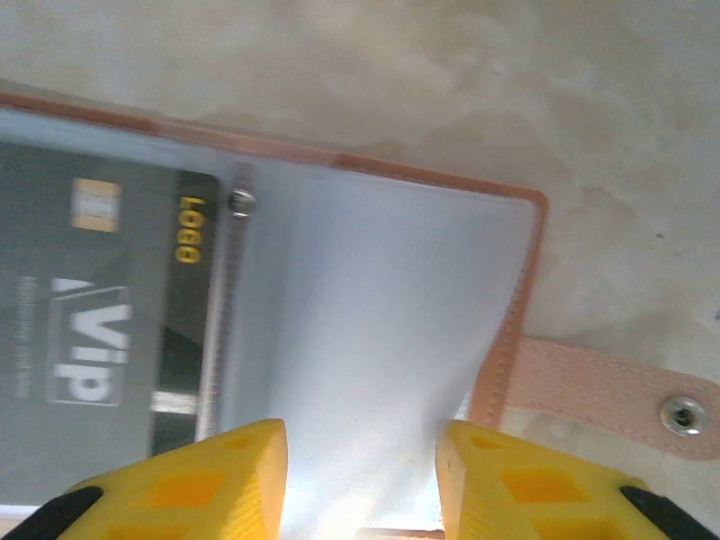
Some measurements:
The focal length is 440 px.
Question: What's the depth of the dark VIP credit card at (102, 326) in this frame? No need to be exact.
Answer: 10 centimetres.

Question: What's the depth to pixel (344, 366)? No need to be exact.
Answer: 12 centimetres.

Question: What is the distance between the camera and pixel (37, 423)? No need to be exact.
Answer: 10 centimetres.

